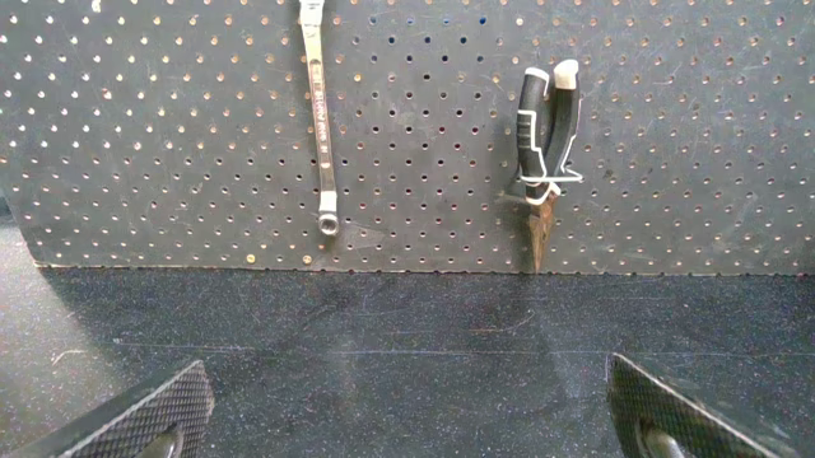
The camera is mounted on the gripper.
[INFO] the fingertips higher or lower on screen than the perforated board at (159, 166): lower
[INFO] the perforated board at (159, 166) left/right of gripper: left
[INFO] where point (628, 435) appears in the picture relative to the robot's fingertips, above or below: below
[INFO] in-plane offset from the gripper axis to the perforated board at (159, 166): 21.6 cm left, then 3.1 cm down
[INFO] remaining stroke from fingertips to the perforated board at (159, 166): 24.7 cm
